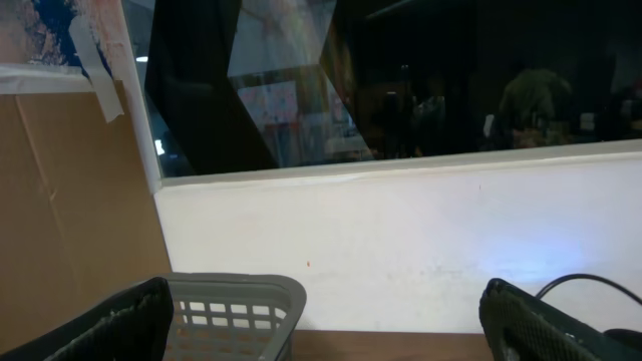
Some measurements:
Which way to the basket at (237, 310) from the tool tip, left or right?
left
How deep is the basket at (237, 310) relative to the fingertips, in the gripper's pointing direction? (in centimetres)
26.5
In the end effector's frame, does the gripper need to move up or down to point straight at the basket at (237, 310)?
down
